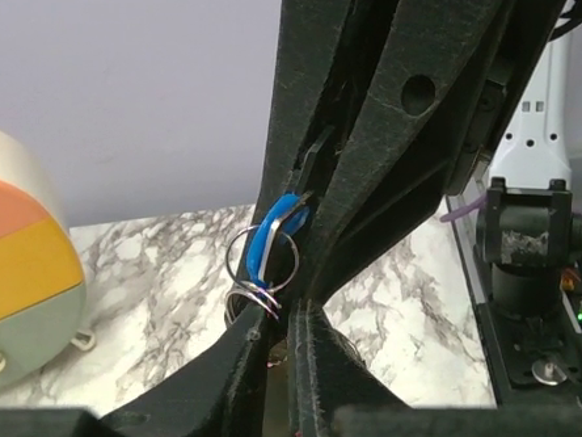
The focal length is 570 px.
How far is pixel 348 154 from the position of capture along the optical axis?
139 mm

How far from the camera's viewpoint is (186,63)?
760 mm

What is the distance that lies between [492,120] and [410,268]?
1.617 ft

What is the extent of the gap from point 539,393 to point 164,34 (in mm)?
599

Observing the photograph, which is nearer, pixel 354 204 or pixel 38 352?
pixel 354 204

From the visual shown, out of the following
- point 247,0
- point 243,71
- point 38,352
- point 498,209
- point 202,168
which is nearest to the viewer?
point 498,209

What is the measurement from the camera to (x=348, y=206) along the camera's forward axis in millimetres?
142

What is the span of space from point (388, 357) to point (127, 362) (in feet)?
0.91

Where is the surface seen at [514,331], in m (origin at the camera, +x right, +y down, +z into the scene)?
(0.210, 0.106, 0.521)

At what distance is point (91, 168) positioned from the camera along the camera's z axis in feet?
2.84

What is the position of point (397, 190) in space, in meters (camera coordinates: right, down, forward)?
(0.030, -0.008, 0.160)

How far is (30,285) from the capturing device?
558 millimetres

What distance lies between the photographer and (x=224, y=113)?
798mm

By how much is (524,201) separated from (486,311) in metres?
0.14

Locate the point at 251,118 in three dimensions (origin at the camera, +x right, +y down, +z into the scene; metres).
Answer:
(-0.055, -0.138, 0.798)

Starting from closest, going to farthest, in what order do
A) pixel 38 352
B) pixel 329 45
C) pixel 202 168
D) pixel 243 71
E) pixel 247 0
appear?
1. pixel 329 45
2. pixel 38 352
3. pixel 247 0
4. pixel 243 71
5. pixel 202 168

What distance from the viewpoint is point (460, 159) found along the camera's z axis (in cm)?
17.2

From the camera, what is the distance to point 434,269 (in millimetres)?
629

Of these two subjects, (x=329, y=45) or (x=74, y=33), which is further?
(x=74, y=33)

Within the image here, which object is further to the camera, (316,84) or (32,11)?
(32,11)

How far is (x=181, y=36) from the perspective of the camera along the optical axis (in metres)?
0.74

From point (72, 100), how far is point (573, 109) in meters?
0.68

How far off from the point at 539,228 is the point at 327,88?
37.3 centimetres
